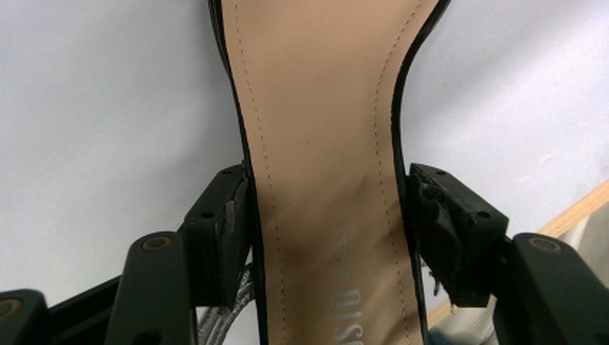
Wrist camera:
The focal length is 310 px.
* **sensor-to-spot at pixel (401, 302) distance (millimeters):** 89
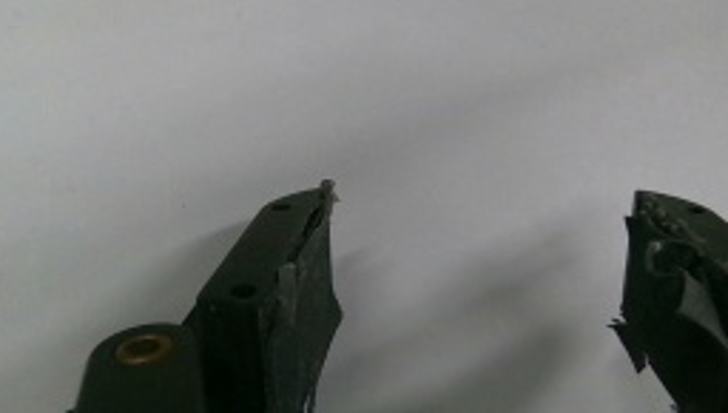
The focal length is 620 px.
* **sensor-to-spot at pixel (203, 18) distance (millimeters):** 137
